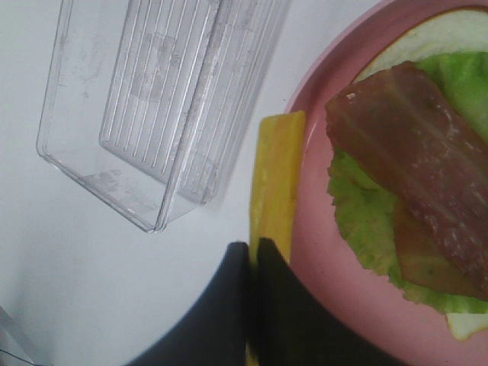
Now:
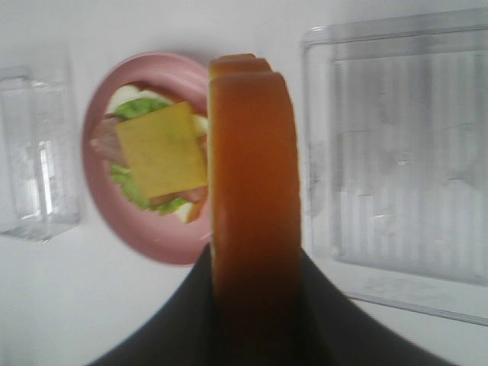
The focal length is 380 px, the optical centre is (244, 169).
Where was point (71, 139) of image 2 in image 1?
[250, 66]
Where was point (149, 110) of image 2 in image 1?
out of view
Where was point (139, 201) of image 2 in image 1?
[377, 252]
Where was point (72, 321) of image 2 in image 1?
[141, 324]
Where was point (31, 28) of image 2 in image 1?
out of view
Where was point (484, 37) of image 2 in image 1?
out of view
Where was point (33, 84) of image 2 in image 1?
out of view
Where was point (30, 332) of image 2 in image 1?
[72, 299]
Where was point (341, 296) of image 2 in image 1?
on the gripper
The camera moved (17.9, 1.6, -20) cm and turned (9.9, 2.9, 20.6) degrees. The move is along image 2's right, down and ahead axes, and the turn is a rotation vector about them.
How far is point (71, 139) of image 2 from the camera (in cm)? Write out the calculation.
In image 1: (250, 66)
Lens distortion: small
Without the rotation = (250, 66) rotated by (-9.9, -2.9, -20.6) degrees = (207, 140)
Shift in x = 207 - 71 = 136 px
Pixels from centre = 207 - 244 = -37 px
Depth = (focal length * move right - pixels from centre * move ahead) / shift = (380 * 17.9 - (-37) * (-20)) / 136 = (6802 - 740) / 136 = 6062 / 136 = 44.6 cm
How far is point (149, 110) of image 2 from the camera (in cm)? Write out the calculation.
In image 1: out of view, so can't triangulate
Depth: about 36.3 cm
